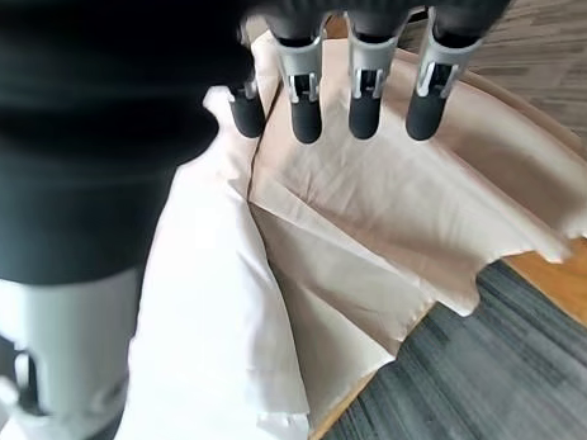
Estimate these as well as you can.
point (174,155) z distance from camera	0.06 meters
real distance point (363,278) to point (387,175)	0.13 meters
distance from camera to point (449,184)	0.47 meters
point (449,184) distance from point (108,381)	0.45 meters
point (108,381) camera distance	0.07 meters
